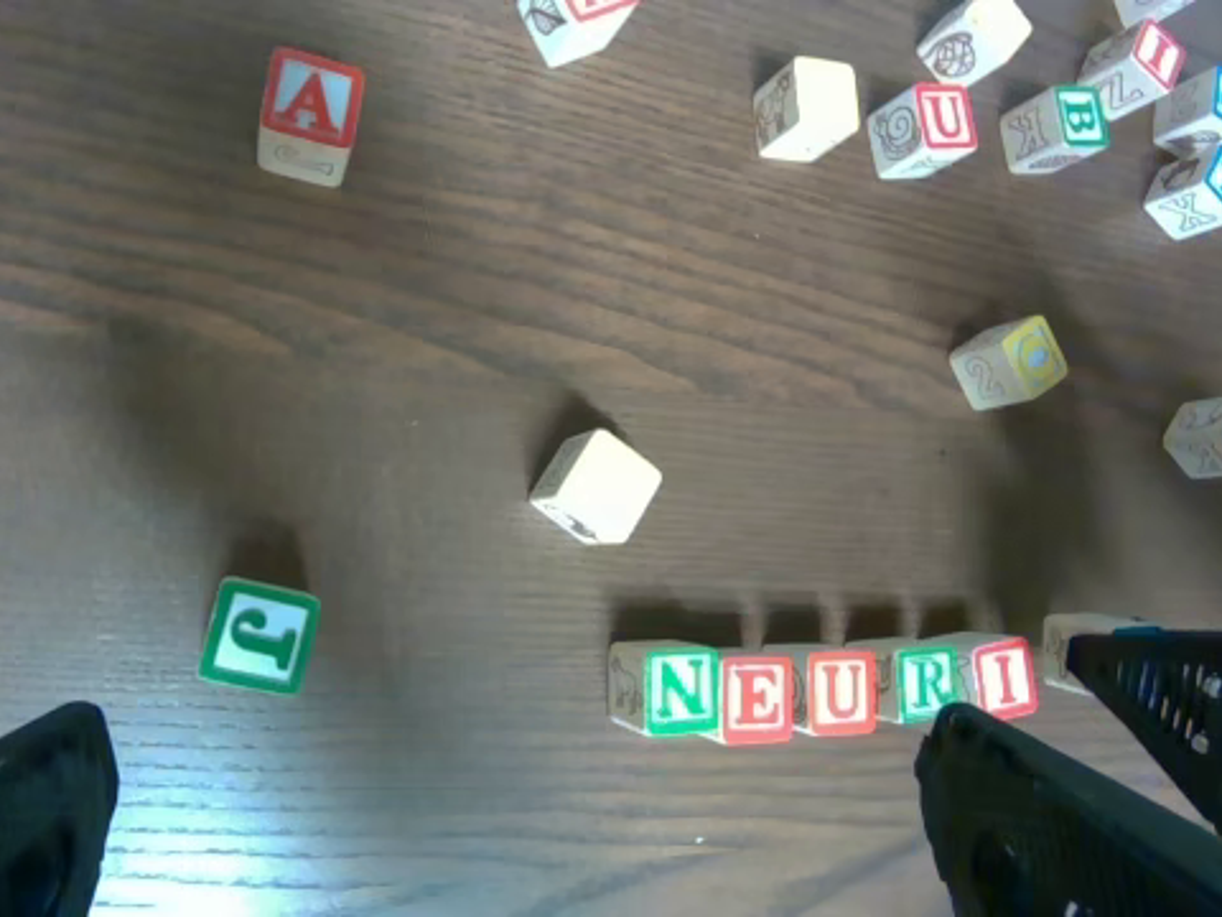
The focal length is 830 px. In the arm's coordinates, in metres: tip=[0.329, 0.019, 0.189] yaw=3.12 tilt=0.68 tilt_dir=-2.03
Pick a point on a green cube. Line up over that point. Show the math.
Green cube: pixel (263, 622)
Where the gripper would land: (315, 638)
Gap right in the image ≈ -0.019 m
Gap up in the image ≈ 0.007 m
Image right, in the arm's axes = (cos(yaw), sin(yaw)) = (cos(3.12), sin(3.12)) = (-1.000, 0.022)
Image up, in the arm's axes = (-sin(yaw), cos(yaw)) = (-0.022, -1.000)
Move = gap right · image right + gap up · image up = -0.019 · (-1.000, 0.022) + 0.007 · (-0.022, -1.000) = (0.019, -0.007) m
Target = tip + move = (0.329, 0.019) + (0.019, -0.007) = (0.348, 0.012) m
Distance to move = √(0.019² + (-0.007)²) = 0.02025 m
Lined up before moving (within 0.02 m)? 0.02025 ≥ 0.02, so no
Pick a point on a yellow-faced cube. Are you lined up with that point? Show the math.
Yellow-faced cube: pixel (1009, 365)
Where the gripper would land: (315, 638)
Gap right in the image ≈ 0.286 m
Gap up in the image ≈ 0.116 m
Image right, in the arm's axes = (cos(yaw), sin(yaw)) = (cos(3.12), sin(3.12)) = (-1.000, 0.022)
Image up, in the arm's axes = (-sin(yaw), cos(yaw)) = (-0.022, -1.000)
Move = gap right · image right + gap up · image up = 0.286 · (-1.000, 0.022) + 0.116 · (-0.022, -1.000) = (-0.289, -0.110) m
Target = tip + move = (0.329, 0.019) + (-0.289, -0.110) = (0.040, -0.091) m
Distance to move = √((-0.289)² + (-0.110)²) = 0.309 m
Lined up (within 0.02 m)? 0.309 ≥ 0.02, so no
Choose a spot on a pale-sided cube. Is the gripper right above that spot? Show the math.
Pale-sided cube: pixel (805, 103)
Where the gripper would land: (315, 638)
Gap right in the image ≈ 0.180 m
Gap up in the image ≈ 0.214 m
Image right, in the arm's axes = (cos(yaw), sin(yaw)) = (cos(3.12), sin(3.12)) = (-1.000, 0.022)
Image up, in the arm's axes = (-sin(yaw), cos(yaw)) = (-0.022, -1.000)
Move = gap right · image right + gap up · image up = 0.180 · (-1.000, 0.022) + 0.214 · (-0.022, -1.000) = (-0.185, -0.210) m
Target = tip + move = (0.329, 0.019) + (-0.185, -0.210) = (0.144, -0.191) m
Distance to move = √((-0.185)² + (-0.210)²) = 0.280 m
Lined up (within 0.02 m)? 0.280 ≥ 0.02, so no
